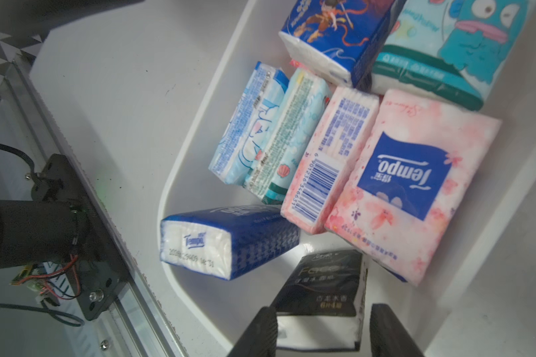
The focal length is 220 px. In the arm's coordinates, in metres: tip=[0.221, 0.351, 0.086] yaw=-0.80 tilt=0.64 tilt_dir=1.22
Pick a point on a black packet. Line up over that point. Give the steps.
Black packet: at (322, 277)
Spot straight below the gripper: (313, 312)
Gap right in the image ≈ -0.004 m
Gap up in the image ≈ 0.005 m
Image right, in the arm's axes = (cos(yaw), sin(yaw)) = (cos(-0.80), sin(-0.80)) = (0.697, -0.717)
Image up, in the arm's axes = (-sin(yaw), cos(yaw)) = (0.717, 0.697)
Move = gap right × image right + gap up × image up = -0.004 × (0.697, -0.717) + 0.005 × (0.717, 0.697) = (0.001, 0.006) m
Goal = tip + move = (0.221, 0.351) + (0.001, 0.006) = (0.222, 0.357) m
Length of the move = √(0.001² + 0.006²) = 0.006 m
Lined up already (within 0.02 m)? 0.006 < 0.02, so yes
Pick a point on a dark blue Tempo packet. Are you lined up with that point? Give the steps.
Dark blue Tempo packet: at (229, 244)
Spot straight below the gripper: (313, 312)
Gap right in the image ≈ -0.039 m
Gap up in the image ≈ 0.026 m
Image right, in the arm's axes = (cos(yaw), sin(yaw)) = (cos(-0.80), sin(-0.80)) = (0.697, -0.717)
Image up, in the arm's axes = (-sin(yaw), cos(yaw)) = (0.717, 0.697)
Move = gap right × image right + gap up × image up = -0.039 × (0.697, -0.717) + 0.026 × (0.717, 0.697) = (-0.009, 0.046) m
Goal = tip + move = (0.221, 0.351) + (-0.009, 0.046) = (0.212, 0.397) m
Length of the move = √((-0.009)² + 0.046²) = 0.047 m
Lined up (within 0.02 m)? 0.047 ≥ 0.02, so no
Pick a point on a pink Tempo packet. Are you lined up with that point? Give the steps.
Pink Tempo packet: at (409, 185)
Spot straight below the gripper: (313, 312)
Gap right in the image ≈ 0.039 m
Gap up in the image ≈ 0.050 m
Image right, in the arm's axes = (cos(yaw), sin(yaw)) = (cos(-0.80), sin(-0.80)) = (0.697, -0.717)
Image up, in the arm's axes = (-sin(yaw), cos(yaw)) = (0.717, 0.697)
Move = gap right × image right + gap up × image up = 0.039 × (0.697, -0.717) + 0.050 × (0.717, 0.697) = (0.063, 0.007) m
Goal = tip + move = (0.221, 0.351) + (0.063, 0.007) = (0.284, 0.358) m
Length of the move = √(0.063² + 0.007²) = 0.063 m
Lined up (within 0.02 m)? 0.063 ≥ 0.02, so no
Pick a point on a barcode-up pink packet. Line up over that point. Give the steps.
Barcode-up pink packet: at (329, 164)
Spot straight below the gripper: (313, 312)
Gap right in the image ≈ 0.004 m
Gap up in the image ≈ 0.062 m
Image right, in the arm's axes = (cos(yaw), sin(yaw)) = (cos(-0.80), sin(-0.80)) = (0.697, -0.717)
Image up, in the arm's axes = (-sin(yaw), cos(yaw)) = (0.717, 0.697)
Move = gap right × image right + gap up × image up = 0.004 × (0.697, -0.717) + 0.062 × (0.717, 0.697) = (0.047, 0.040) m
Goal = tip + move = (0.221, 0.351) + (0.047, 0.040) = (0.268, 0.391) m
Length of the move = √(0.047² + 0.040²) = 0.062 m
Lined up already (within 0.02 m)? 0.062 ≥ 0.02, so no
